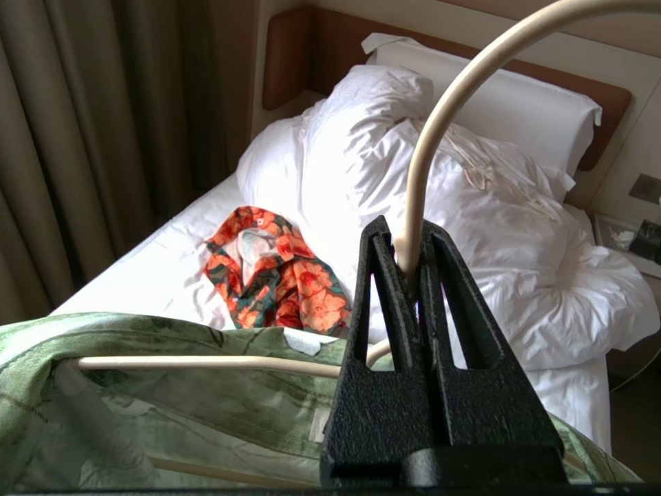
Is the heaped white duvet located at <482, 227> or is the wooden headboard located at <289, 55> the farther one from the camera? The wooden headboard, it's more distant.
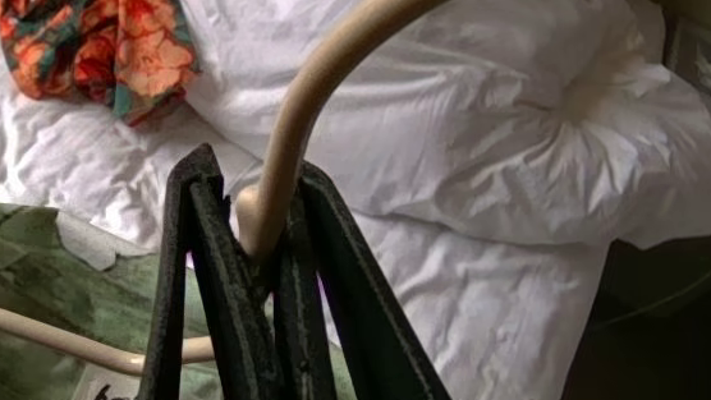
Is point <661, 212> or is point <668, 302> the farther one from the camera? Point <668, 302>, it's more distant.
